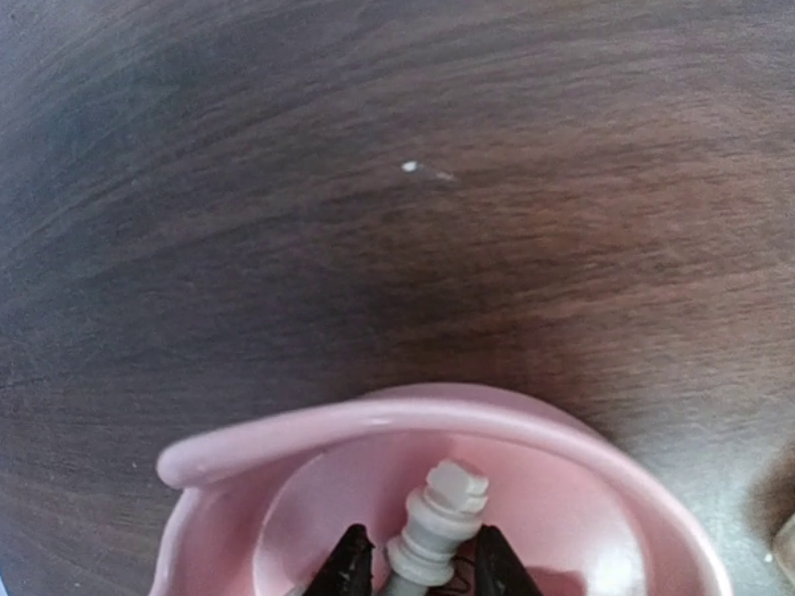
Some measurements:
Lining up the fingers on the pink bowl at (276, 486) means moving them 1.4 inches to the left and 0.3 inches up.
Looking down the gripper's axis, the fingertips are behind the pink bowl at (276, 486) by 0.4 inches.
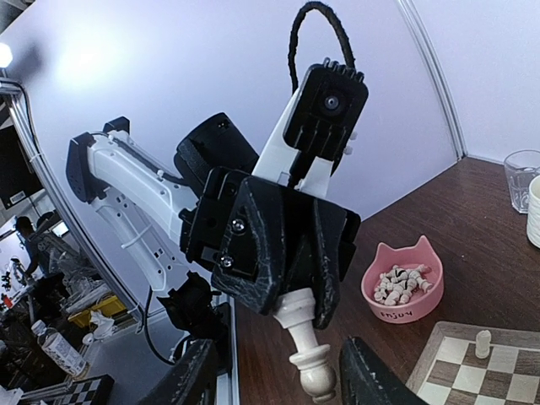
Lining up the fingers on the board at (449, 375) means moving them 7.2 inches to the right and 6.8 inches down.
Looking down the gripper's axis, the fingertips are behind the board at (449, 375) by 2.7 inches.
